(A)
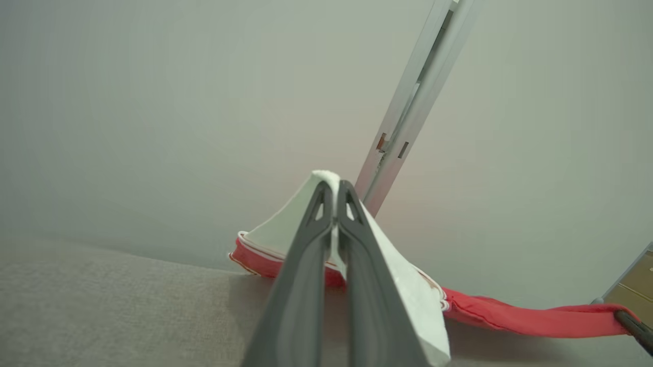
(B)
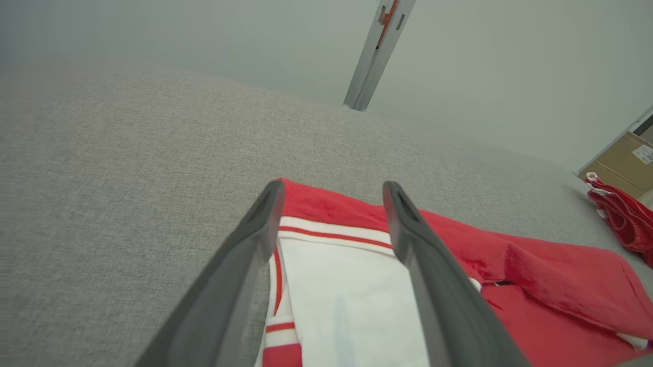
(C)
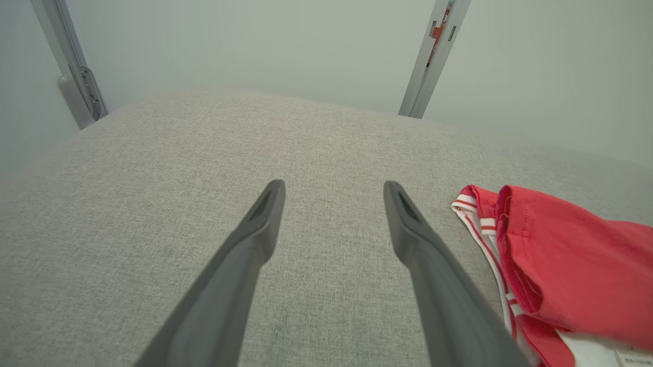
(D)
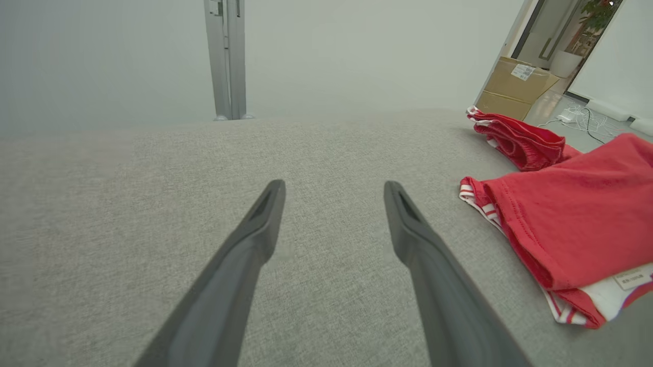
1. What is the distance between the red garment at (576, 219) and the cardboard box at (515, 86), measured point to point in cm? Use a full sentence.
The estimated distance from the cardboard box at (515, 86) to the red garment at (576, 219) is 121 centimeters.
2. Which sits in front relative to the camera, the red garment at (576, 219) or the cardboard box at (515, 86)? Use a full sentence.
Of the two, the red garment at (576, 219) and the cardboard box at (515, 86), the one nearest the camera is the red garment.
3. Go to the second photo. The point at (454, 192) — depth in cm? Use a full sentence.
Along the camera's viewing axis, the point at (454, 192) is 31 centimeters out.
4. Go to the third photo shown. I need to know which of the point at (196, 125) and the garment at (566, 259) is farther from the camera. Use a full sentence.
Given the point at (196, 125) and the garment at (566, 259), the farther one from the lens is the point at (196, 125).
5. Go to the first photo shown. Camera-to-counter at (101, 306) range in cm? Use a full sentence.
The counter at (101, 306) lies at roughly 16 centimeters from the camera.
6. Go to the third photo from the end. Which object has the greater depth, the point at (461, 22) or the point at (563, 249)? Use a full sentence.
Between the point at (563, 249) and the point at (461, 22), the one that lies farther from the camera is the point at (461, 22).
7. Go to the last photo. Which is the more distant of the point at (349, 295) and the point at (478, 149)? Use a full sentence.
When the point at (349, 295) and the point at (478, 149) are compared by camera distance, the farther is the point at (478, 149).
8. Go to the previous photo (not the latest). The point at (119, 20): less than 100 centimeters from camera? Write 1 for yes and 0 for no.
1
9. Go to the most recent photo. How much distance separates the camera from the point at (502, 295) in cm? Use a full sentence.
The estimated depth of the point at (502, 295) from the camera is 19 centimeters.
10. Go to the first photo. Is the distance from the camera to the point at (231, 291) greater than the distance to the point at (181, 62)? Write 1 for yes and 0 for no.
0
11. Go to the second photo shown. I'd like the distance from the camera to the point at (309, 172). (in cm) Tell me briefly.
The scene depth at the point at (309, 172) is 26 centimeters.
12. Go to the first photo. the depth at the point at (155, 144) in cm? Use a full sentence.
From where the picture was taken, the point at (155, 144) is about 43 centimeters away.
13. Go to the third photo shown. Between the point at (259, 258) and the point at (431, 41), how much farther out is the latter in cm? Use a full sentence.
Measured from the camera, the point at (431, 41) sits behind the point at (259, 258) by 55 centimeters.
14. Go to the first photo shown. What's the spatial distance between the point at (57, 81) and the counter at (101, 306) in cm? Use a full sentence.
The direct distance between the point at (57, 81) and the counter at (101, 306) works out to 42 centimeters.
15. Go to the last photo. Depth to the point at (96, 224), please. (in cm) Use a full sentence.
Looking through the camera, the point at (96, 224) is about 18 centimeters away.
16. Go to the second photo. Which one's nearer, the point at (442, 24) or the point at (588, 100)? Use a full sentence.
Measured from the camera, the closer of the point at (442, 24) and the point at (588, 100) is the point at (442, 24).
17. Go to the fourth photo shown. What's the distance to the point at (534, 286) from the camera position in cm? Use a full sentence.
The point at (534, 286) lies at roughly 21 centimeters from the camera.
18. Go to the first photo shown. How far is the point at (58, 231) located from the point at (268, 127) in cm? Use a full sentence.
The distance from the point at (58, 231) to the point at (268, 127) is 48 centimeters.
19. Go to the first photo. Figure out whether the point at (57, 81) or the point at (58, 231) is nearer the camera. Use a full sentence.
Of the point at (58, 231) and the point at (57, 81), the one in front from the camera's view is the point at (57, 81).
